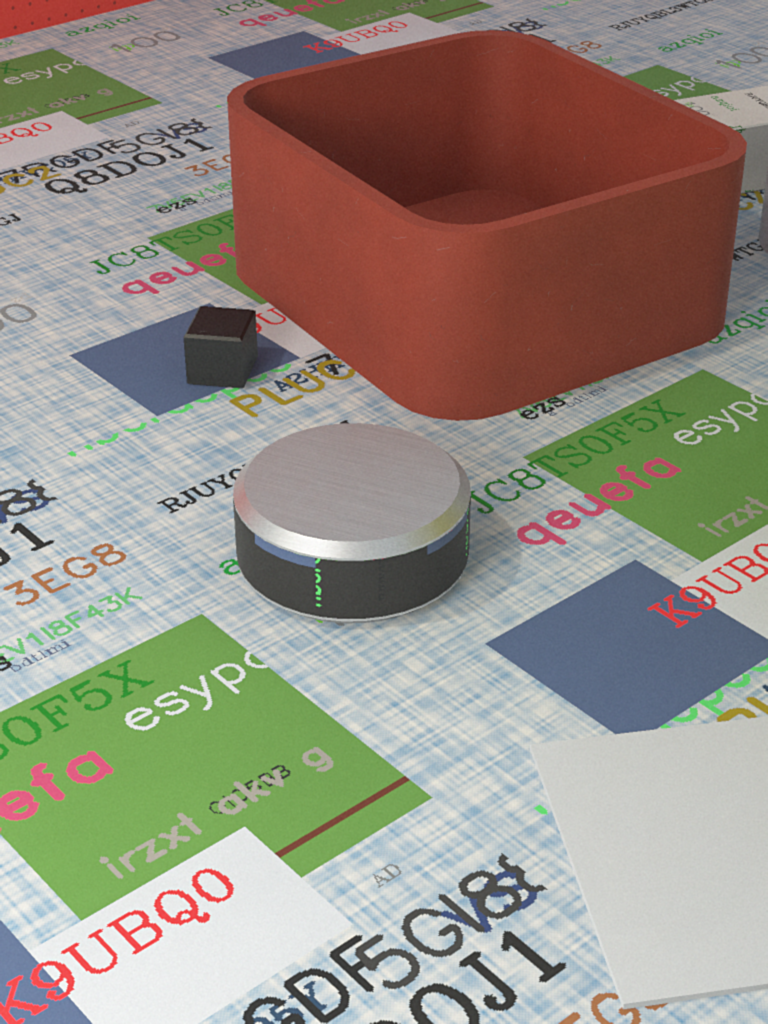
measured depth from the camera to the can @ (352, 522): 597 millimeters
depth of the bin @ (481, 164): 897 millimeters
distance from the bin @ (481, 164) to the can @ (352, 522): 356 millimeters
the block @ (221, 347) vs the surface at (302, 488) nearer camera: The surface at (302, 488)
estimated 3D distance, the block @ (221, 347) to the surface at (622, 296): 170 millimeters
